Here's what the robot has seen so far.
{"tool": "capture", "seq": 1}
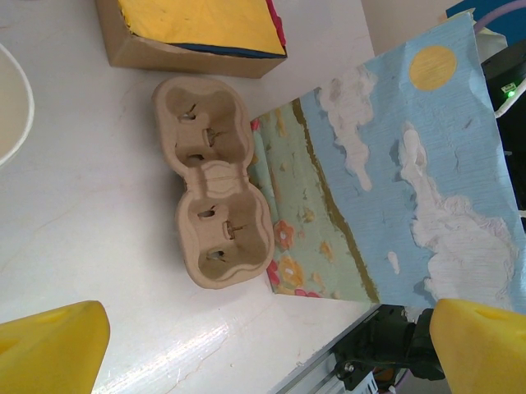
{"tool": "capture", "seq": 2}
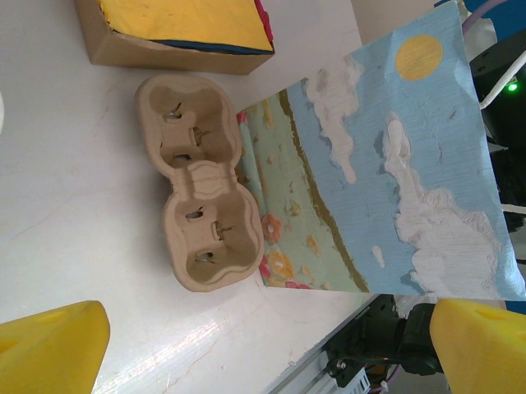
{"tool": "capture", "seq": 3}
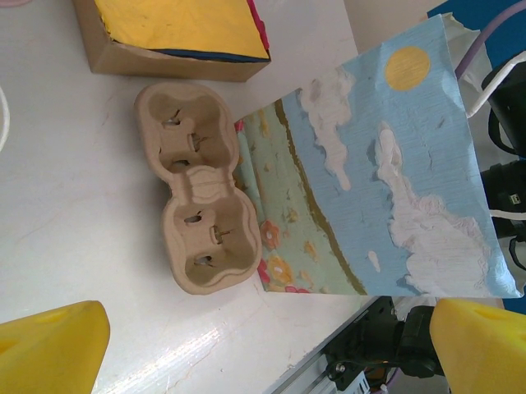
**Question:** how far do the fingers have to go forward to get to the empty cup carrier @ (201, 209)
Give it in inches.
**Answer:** 9.1

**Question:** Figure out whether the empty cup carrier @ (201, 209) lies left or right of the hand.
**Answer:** left

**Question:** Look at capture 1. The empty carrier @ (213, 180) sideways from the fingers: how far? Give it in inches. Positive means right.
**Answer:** -2.1

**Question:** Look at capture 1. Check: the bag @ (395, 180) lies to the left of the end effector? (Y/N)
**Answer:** N

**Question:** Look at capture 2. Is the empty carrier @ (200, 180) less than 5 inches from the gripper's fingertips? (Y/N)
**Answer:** N

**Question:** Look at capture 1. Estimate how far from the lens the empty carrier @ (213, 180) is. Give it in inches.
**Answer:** 12.6

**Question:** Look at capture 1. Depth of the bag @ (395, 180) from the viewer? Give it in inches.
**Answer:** 9.9

